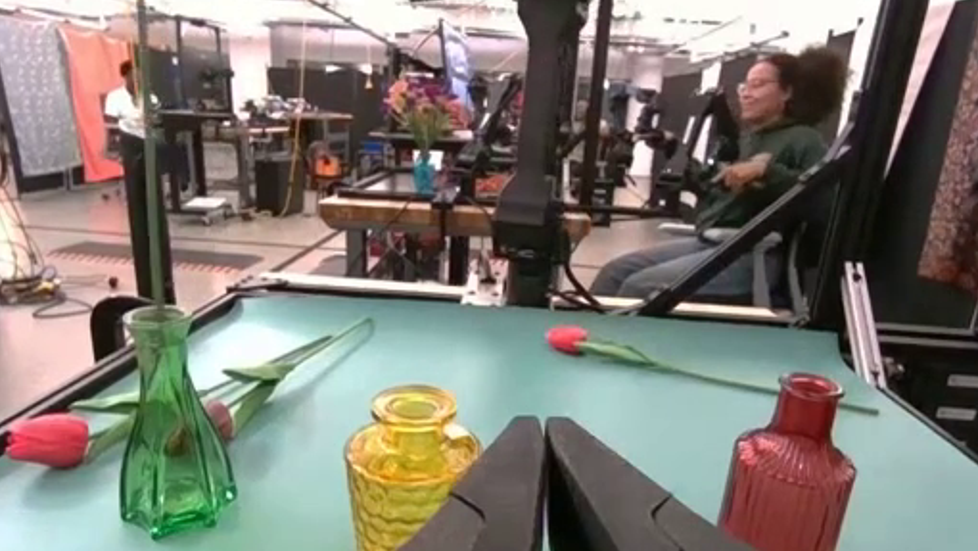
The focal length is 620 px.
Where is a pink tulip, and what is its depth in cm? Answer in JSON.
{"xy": [50, 438], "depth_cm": 41.2}
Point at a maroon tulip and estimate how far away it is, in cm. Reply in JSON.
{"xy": [566, 336], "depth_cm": 68.7}
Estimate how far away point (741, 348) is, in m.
0.71
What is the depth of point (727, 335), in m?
0.76
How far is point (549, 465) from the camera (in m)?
0.09
